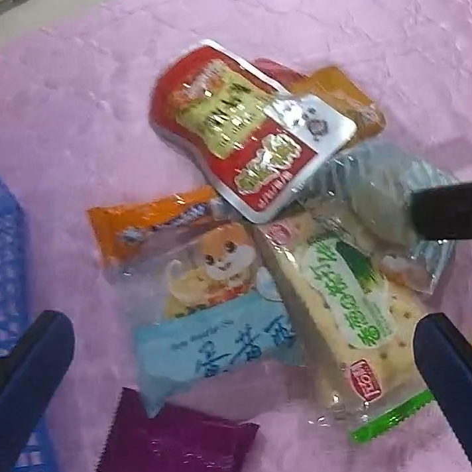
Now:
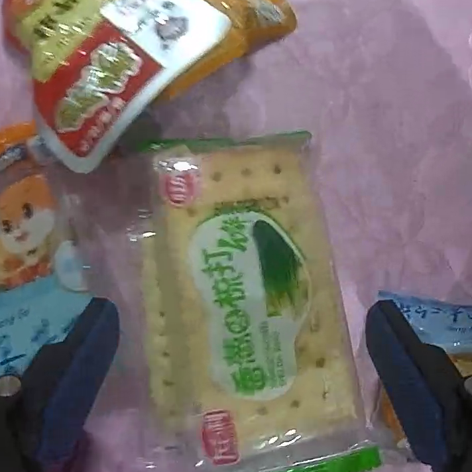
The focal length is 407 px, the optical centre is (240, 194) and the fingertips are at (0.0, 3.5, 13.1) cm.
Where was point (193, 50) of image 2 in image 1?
[335, 143]
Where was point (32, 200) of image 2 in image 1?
[234, 240]
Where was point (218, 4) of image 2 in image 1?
[339, 109]
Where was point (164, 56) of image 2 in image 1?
[316, 145]
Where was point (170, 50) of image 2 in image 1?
[320, 141]
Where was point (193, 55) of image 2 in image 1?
[335, 142]
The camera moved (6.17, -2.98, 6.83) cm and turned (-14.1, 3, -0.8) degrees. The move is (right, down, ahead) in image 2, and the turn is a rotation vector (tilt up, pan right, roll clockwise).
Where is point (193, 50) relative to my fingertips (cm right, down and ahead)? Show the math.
Same point in image 1: (335, 143)
Lens distortion: small
With the camera's turn undone = (335, 143) rotated by (14.1, -3, 0.8) degrees = (319, 38)
Disparity in x = 319 - 193 = 126 px
Pixels from centre = 319 - 240 = 79 px
Depth = (focal length * move right - pixels from centre * move ahead) / disparity = (407 * 6.17 - 79 * 6.83) / 126 = (2511.19 - 539.57) / 126 = 1971.62 / 126 = 15.6 cm
Right of the camera: about -1.9 cm
Down from the camera: about -5.8 cm
From the fingertips = (right, down, depth) - fingertips = (-1.9, -5.8, 15.6) - (0.0, 3.5, 13.1) = (-1.9, -9.3, 2.5) cm
Is that point where the fingertips would close? no
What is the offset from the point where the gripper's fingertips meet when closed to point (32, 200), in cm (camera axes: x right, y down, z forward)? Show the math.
Same point in image 1: (234, 240)
Lens distortion: too large to triangulate
Depth by eye: about 14.0 cm
Right of the camera: about -7.9 cm
Down from the camera: about 0.2 cm
From the fingertips = (right, down, depth) - fingertips = (-7.9, 0.2, 14.0) - (0.0, 3.5, 13.1) = (-7.9, -3.3, 0.9) cm
Is that point where the fingertips would close? no
